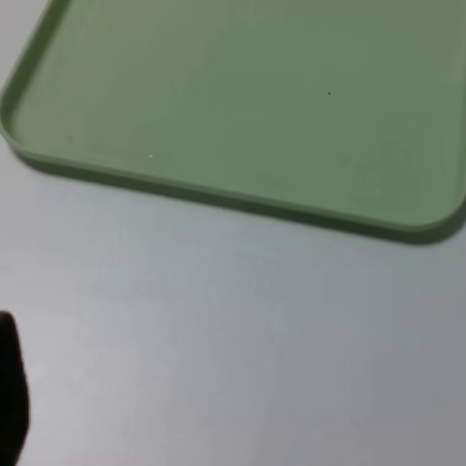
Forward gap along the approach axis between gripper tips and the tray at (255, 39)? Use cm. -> Roughly 34.2cm.
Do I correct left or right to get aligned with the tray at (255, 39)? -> Left.
